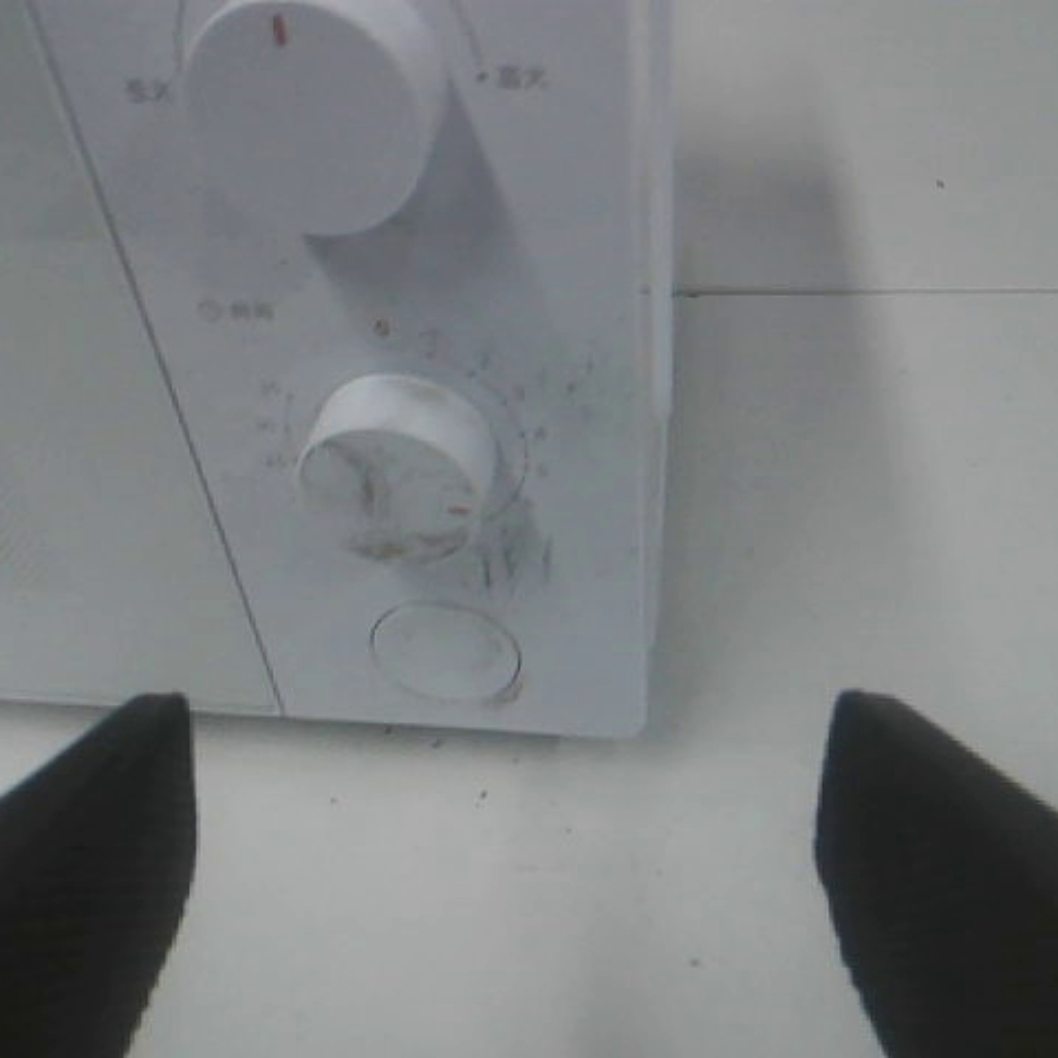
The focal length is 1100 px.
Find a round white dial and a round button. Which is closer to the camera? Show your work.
Round white dial: at (314, 98), depth ≈ 15.8 cm
Round button: at (446, 651), depth ≈ 25.7 cm
Comparison: 15.8 < 25.7
Answer: round white dial
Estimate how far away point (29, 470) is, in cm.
24.1
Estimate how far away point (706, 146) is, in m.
0.589
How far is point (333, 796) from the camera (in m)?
0.285
